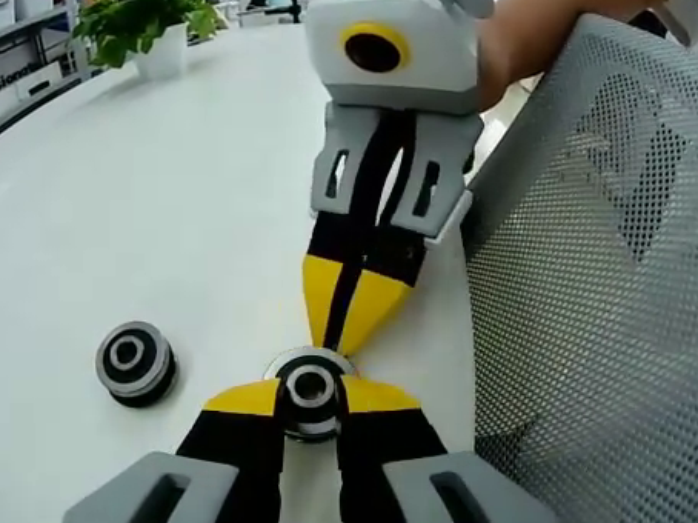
Of pixel column 432, row 153 and pixel column 125, row 37, the one in front from the camera's view is pixel column 432, row 153.
As the crow flies, pixel column 157, row 179 to pixel column 371, row 111 is 23 centimeters.
The camera depth at pixel column 320, row 280 is 15 centimeters.
Of pixel column 157, row 179 and pixel column 371, row 111, the one sitting further away is pixel column 157, row 179.
